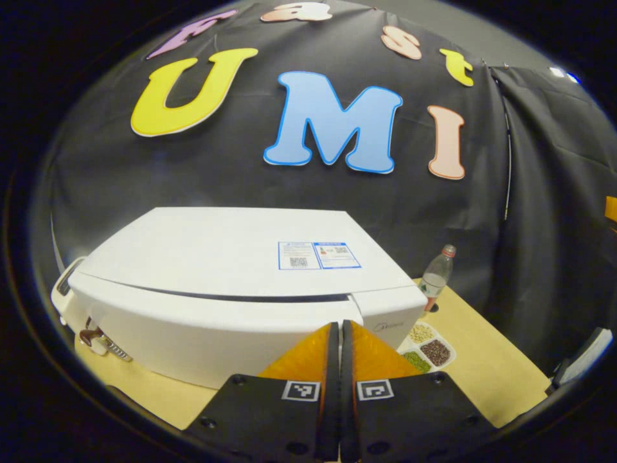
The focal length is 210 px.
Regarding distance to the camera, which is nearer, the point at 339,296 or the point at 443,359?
the point at 339,296

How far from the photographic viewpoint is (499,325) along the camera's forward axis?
0.55 meters

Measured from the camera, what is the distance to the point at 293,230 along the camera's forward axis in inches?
11.55

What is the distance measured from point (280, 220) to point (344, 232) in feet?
0.34

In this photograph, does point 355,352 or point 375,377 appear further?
point 355,352

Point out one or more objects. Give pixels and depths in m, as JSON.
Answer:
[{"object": "microwave", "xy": [233, 283], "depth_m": 0.171}]

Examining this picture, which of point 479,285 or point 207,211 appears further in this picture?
point 479,285

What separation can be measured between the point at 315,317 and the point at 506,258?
0.94 m

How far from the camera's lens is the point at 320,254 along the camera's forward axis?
0.23 m

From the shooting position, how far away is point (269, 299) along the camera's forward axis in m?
0.16

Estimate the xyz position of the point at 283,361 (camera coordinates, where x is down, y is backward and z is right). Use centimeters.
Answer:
(7.7, -8.8, -1.6)

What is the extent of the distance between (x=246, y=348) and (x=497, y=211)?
0.98 meters

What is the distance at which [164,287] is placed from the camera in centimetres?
14.7

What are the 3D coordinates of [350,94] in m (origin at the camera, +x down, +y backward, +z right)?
(-0.429, -0.440, 0.099)

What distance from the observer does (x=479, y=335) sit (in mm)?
333

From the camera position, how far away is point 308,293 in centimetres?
16.8

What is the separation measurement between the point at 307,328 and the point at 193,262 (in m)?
0.14

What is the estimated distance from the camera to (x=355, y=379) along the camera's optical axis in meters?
0.07
